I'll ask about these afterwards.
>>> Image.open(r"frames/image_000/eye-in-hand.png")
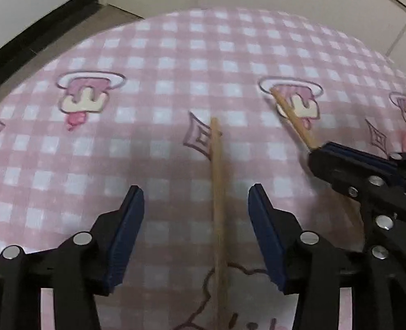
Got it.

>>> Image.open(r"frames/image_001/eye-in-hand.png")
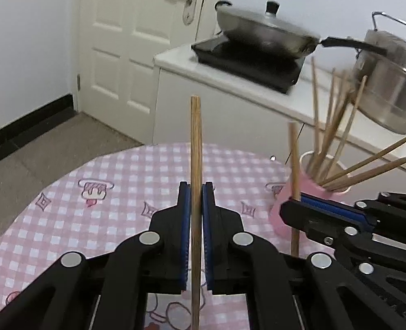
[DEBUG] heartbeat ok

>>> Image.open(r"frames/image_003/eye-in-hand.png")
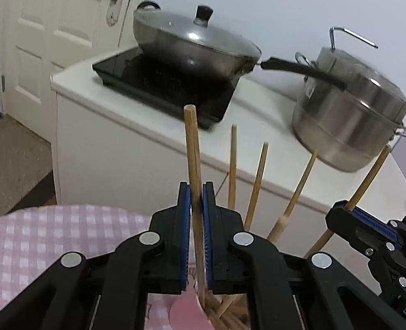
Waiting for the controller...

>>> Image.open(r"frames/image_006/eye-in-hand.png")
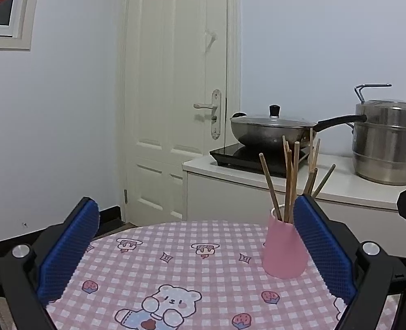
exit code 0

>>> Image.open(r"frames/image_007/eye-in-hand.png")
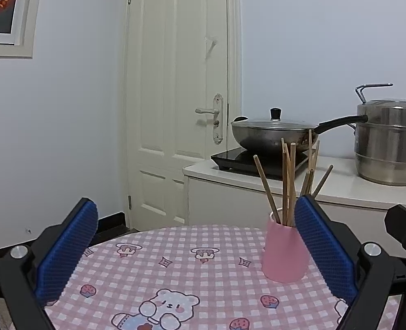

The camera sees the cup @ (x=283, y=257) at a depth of 36.9 centimetres.
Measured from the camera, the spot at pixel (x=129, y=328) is 27.8 centimetres away.
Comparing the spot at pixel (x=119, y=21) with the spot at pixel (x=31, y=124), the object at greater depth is the spot at pixel (x=119, y=21).
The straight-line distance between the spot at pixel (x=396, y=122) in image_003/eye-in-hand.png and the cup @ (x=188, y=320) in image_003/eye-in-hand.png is 57.4 centimetres.
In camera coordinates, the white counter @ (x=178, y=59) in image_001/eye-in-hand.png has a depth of 61.7 centimetres.
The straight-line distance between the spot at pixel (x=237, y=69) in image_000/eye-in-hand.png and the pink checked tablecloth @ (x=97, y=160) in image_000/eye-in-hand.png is 12.1 centimetres.
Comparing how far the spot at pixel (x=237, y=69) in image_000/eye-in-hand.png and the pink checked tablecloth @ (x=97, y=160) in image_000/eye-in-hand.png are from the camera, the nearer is the pink checked tablecloth @ (x=97, y=160) in image_000/eye-in-hand.png.
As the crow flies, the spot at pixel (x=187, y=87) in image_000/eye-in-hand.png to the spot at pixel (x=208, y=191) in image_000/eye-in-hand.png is 7.5 centimetres.
